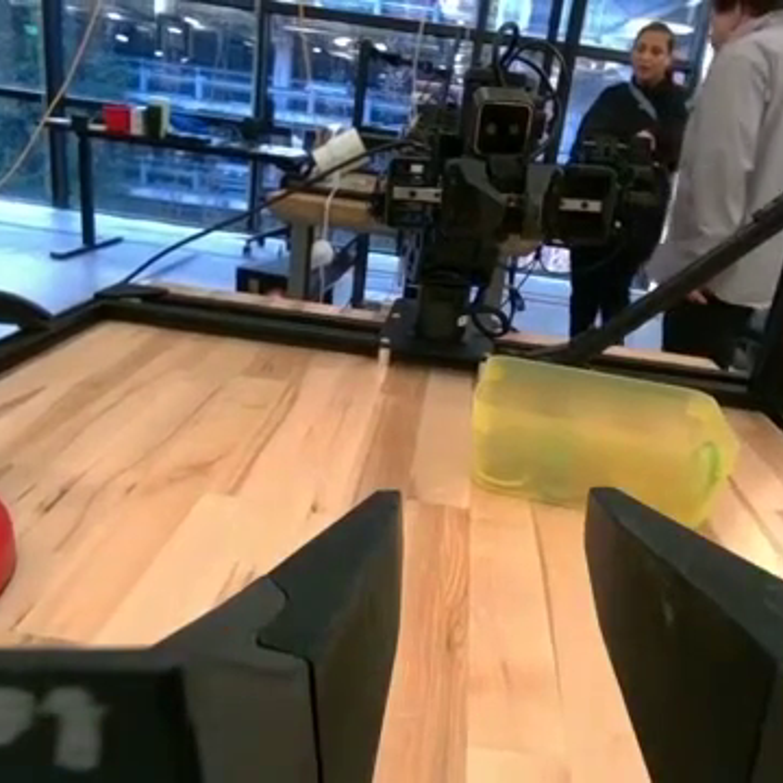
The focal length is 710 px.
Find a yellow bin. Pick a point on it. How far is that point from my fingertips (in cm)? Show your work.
Where the fingertips would meet: at (503, 523), depth ≈ 11.0 cm
Yellow bin: at (575, 453), depth ≈ 49.4 cm
Ahead = object depth - fingertip depth = 49.4 - 11.0 = 38.4 cm
Right of the fingertips ≈ 8.6 cm
Down from the fingertips ≈ 1.9 cm
Total distance = √(ahead² + right² + down²) = √(38.4² + 8.6² + 1.9²) = 39.4 cm
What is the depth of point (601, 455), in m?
0.491
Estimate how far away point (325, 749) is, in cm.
6.0
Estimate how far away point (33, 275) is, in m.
3.685
